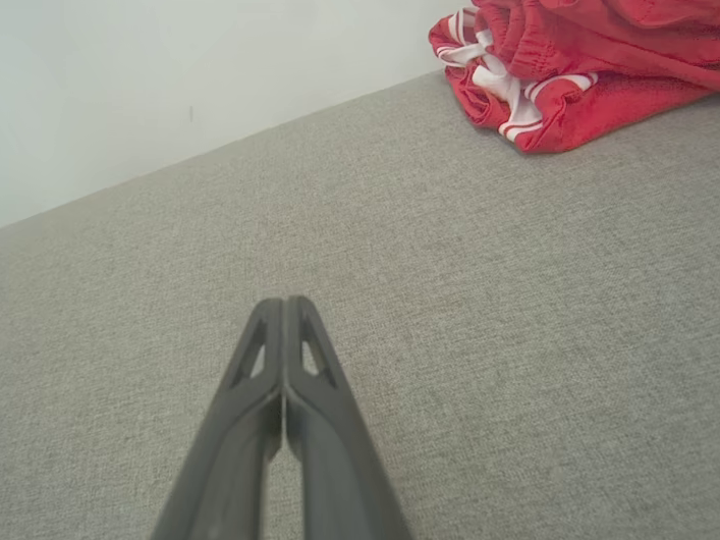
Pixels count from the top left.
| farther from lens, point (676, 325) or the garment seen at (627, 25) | The garment seen at (627, 25) |
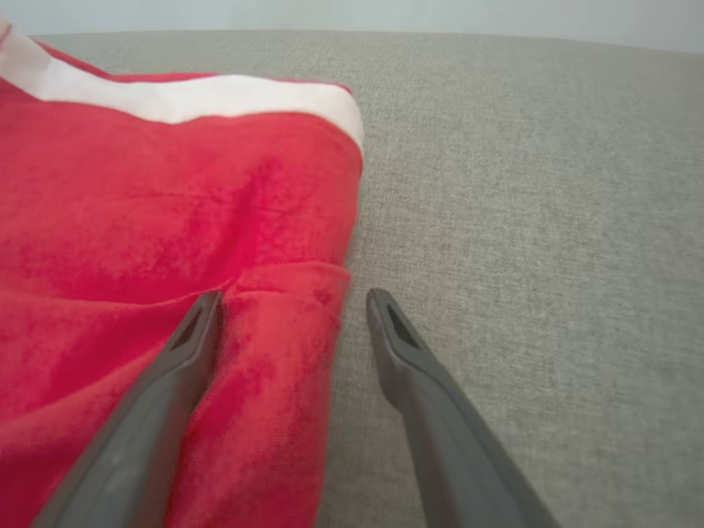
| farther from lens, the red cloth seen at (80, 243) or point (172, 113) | Point (172, 113) |
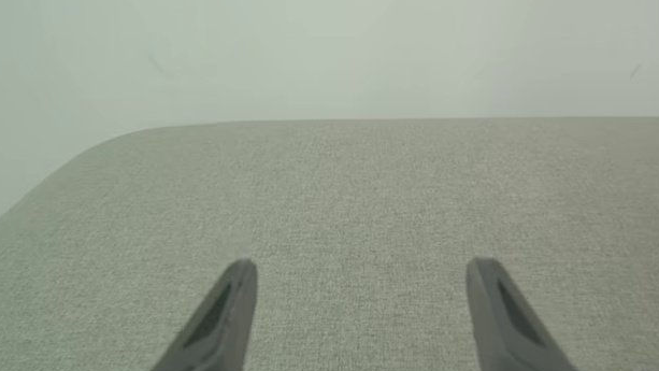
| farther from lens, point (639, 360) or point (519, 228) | Point (519, 228) |
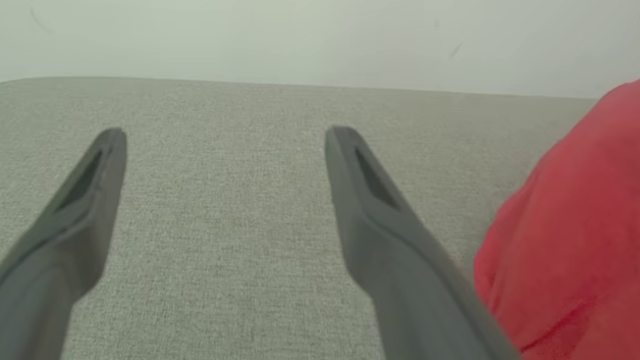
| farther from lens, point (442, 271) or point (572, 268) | Point (572, 268) |
